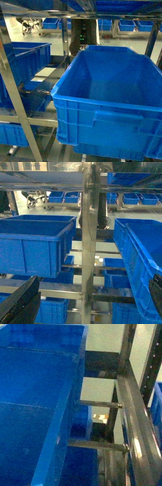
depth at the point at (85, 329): 37.8in.
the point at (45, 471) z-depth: 11.9in.
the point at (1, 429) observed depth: 23.9in.
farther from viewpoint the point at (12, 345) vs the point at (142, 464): The point at (12, 345).
